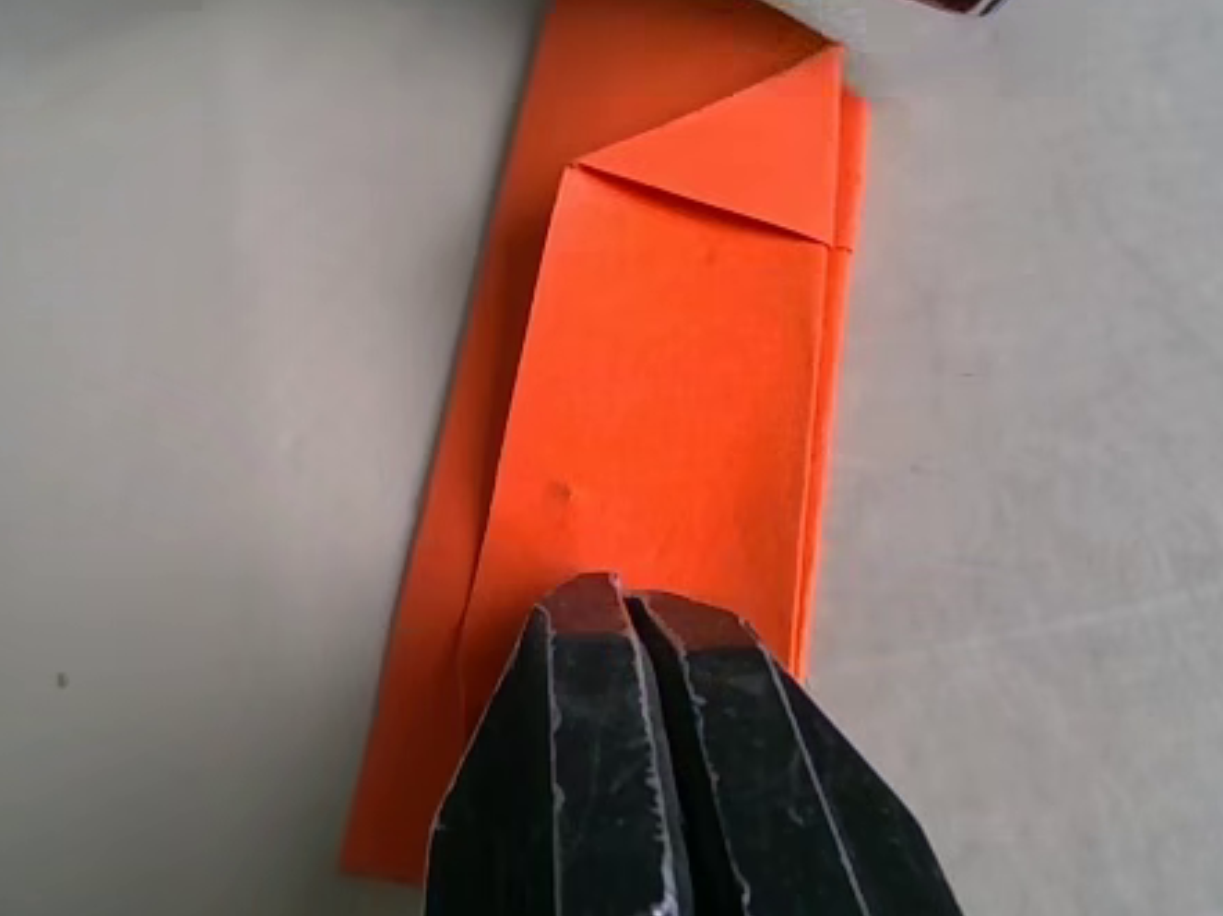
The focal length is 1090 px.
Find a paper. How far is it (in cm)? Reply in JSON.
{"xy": [640, 413], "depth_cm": 11.1}
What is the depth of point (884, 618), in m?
0.10
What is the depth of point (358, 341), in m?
0.13
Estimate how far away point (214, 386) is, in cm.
12.6
